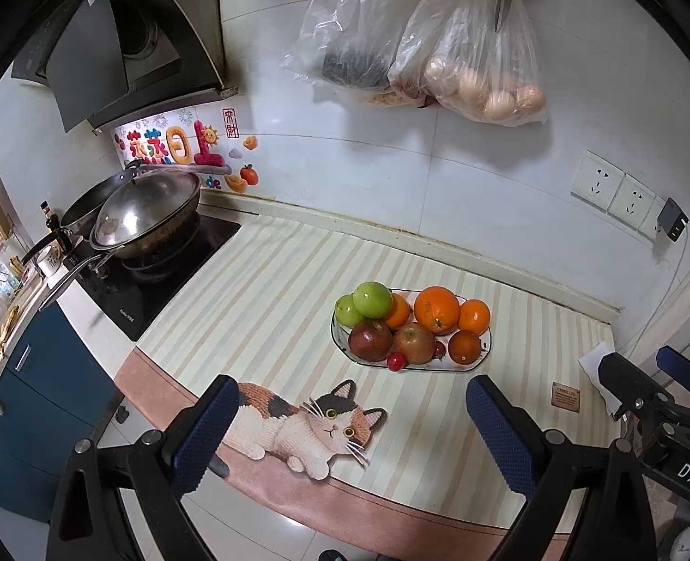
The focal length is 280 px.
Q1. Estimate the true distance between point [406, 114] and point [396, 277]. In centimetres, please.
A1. 32.0 cm

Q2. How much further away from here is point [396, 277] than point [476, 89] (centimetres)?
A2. 29.9 cm

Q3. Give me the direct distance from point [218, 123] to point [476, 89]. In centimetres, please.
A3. 59.0 cm

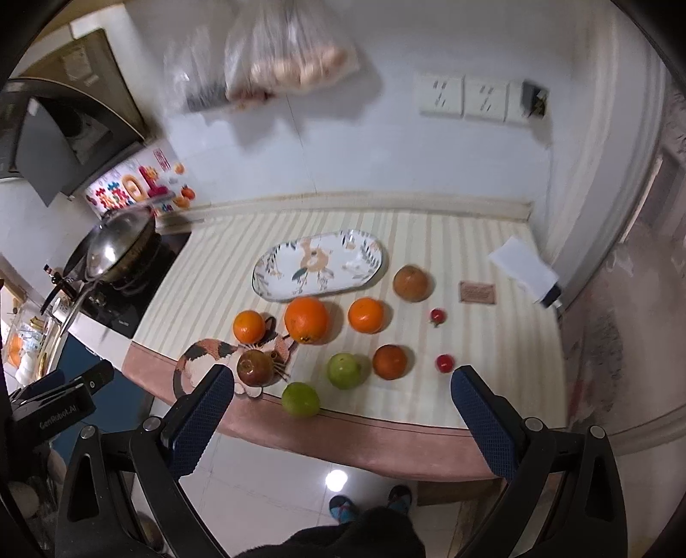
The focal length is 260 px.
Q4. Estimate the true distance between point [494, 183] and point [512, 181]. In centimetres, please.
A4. 4.6 cm

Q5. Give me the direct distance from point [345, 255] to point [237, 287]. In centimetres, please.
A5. 26.0 cm

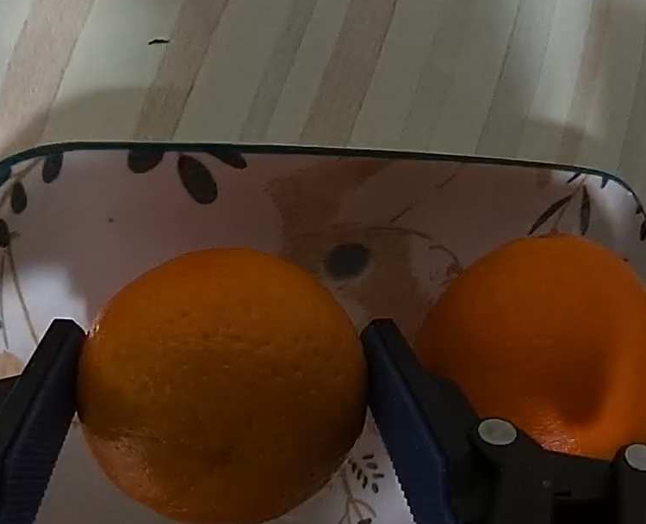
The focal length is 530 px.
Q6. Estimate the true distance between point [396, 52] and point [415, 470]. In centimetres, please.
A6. 11.5 cm

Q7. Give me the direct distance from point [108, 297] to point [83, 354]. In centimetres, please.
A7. 3.0 cm

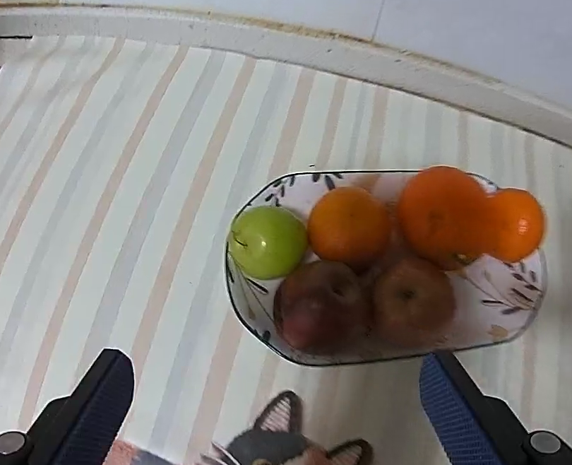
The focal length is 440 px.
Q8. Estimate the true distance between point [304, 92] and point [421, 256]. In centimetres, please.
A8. 21.6 cm

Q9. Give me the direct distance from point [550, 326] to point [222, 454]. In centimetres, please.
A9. 30.9 cm

